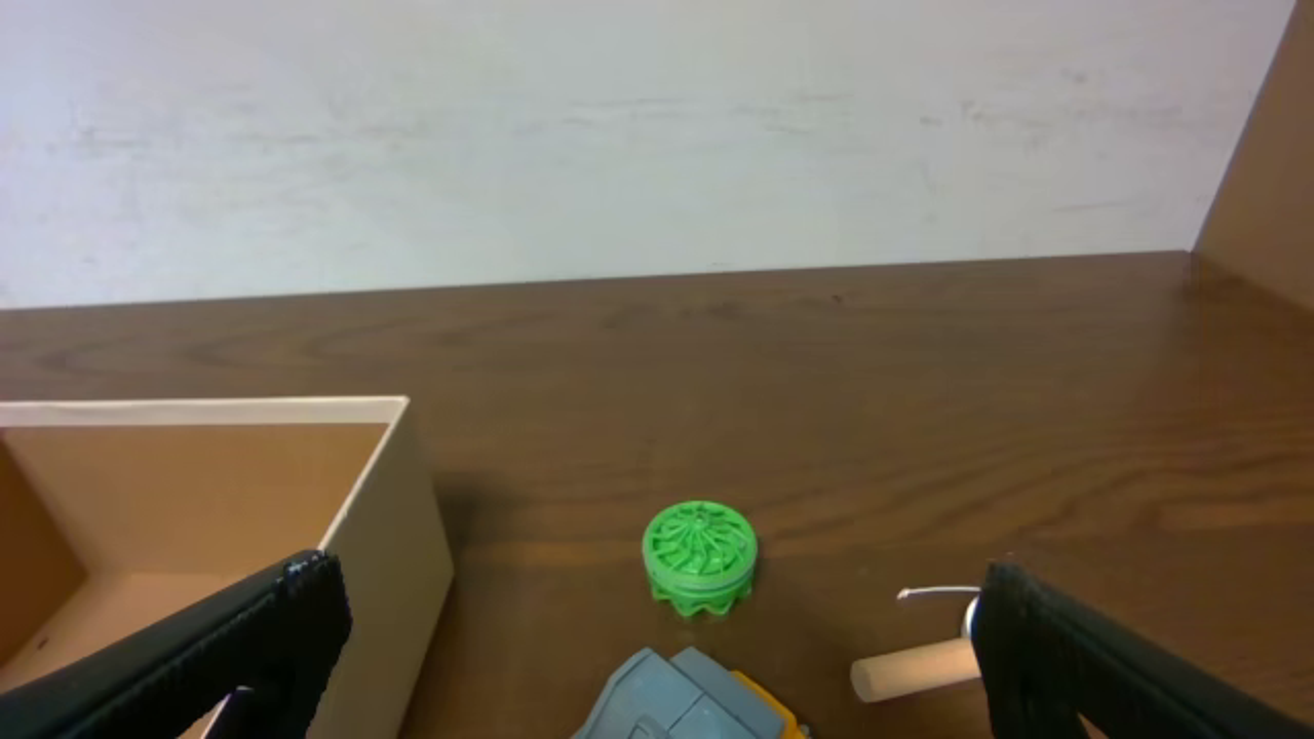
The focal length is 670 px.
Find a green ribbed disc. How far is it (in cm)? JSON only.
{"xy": [701, 540], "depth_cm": 29.8}
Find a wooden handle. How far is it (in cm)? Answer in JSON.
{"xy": [924, 668], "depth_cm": 25.2}
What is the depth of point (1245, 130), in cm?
57.7
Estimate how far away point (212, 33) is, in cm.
50.0
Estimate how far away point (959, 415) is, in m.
0.417
